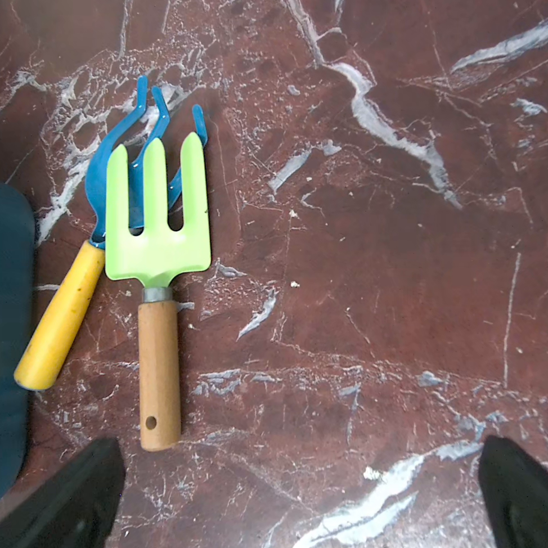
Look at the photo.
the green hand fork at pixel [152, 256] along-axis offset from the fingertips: 0.155 meters
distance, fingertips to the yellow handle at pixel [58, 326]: 0.232 meters
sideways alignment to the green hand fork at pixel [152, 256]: 0.097 meters left
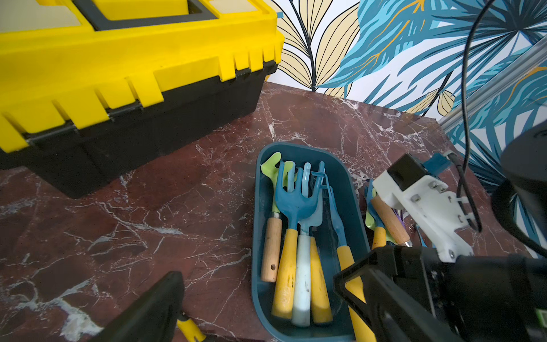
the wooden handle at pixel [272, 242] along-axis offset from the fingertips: 0.136 meters
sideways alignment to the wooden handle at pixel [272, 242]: 0.001 meters left
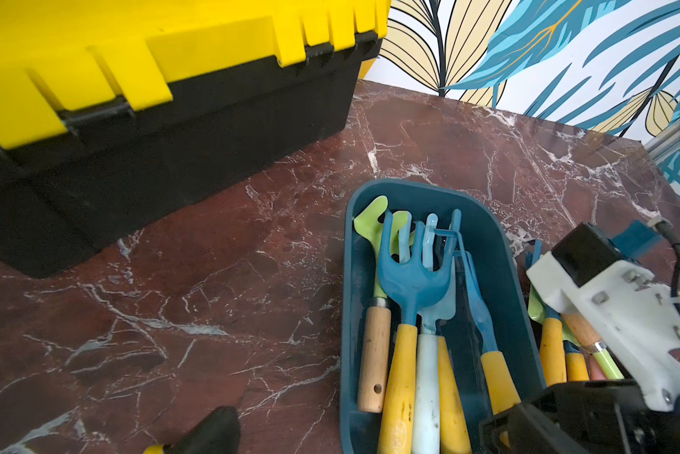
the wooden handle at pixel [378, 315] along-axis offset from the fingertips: 0.143 meters
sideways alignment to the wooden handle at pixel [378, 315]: 0.004 meters right
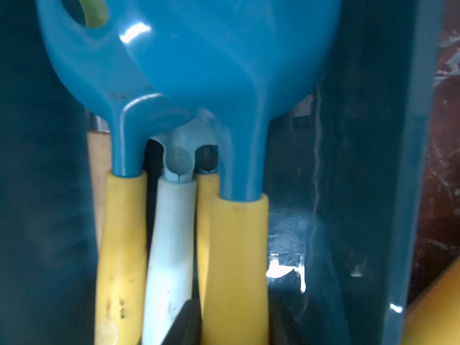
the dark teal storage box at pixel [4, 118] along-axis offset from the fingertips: 0.036 meters
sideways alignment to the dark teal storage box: 0.094 meters left
